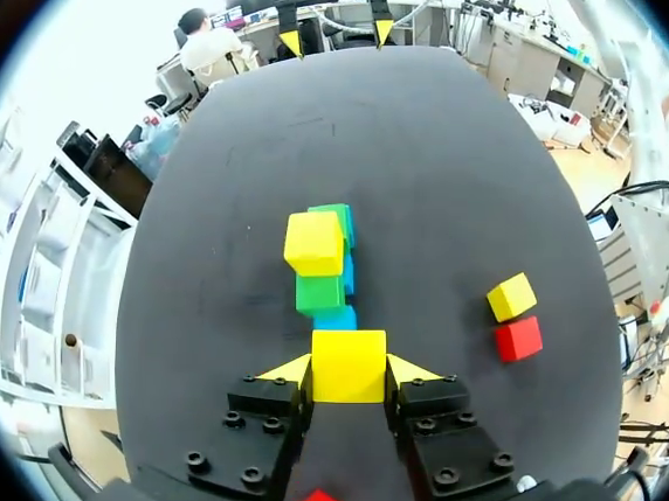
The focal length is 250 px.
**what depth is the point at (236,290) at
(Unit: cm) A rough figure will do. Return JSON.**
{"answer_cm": 24}

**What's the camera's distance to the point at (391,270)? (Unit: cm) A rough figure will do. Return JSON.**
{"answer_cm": 22}

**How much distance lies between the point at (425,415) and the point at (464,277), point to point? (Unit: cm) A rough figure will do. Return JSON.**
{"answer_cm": 17}

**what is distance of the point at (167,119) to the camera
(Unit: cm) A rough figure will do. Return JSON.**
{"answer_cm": 141}

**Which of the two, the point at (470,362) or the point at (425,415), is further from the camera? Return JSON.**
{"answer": "point at (470,362)"}

